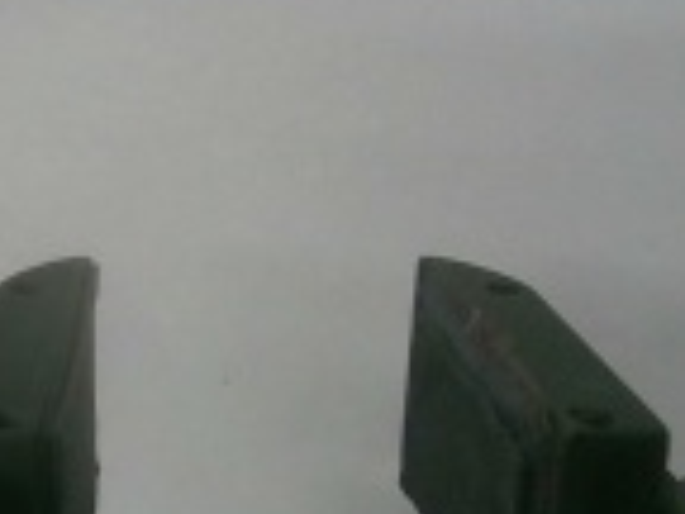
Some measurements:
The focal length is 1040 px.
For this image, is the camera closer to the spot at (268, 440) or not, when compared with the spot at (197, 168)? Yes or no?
Yes.
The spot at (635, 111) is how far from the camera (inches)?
6.5
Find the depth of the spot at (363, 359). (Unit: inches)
6.1
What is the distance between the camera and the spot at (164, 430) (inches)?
6.2
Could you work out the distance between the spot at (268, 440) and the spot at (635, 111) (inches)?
2.9
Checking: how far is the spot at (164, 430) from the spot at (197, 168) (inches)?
1.9
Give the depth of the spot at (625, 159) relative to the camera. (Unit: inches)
6.3
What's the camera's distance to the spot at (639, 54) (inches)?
6.7
